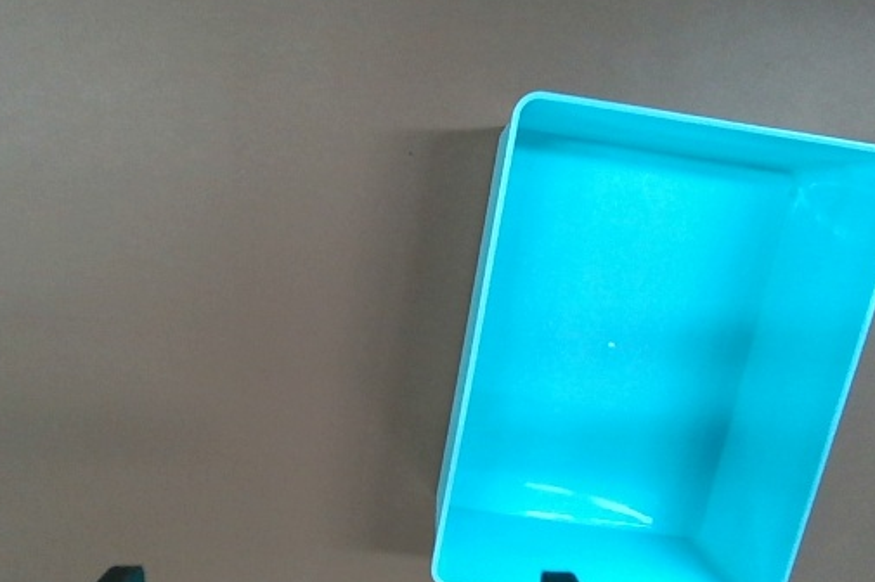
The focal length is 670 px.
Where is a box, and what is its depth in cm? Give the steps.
Pixel: (468, 371)
Opposite edges: (466, 333), (845, 399)
Size in the image = √((845 − 466)² + (399 − 333)²) = 385 px
True size ≈ 25.3 cm
Distance from the camera = focal length × true size / size in the image = 670 × 25.3 / 385 = 44.0 cm
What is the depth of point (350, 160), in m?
0.48
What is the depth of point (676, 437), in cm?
53.5
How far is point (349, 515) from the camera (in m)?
0.55
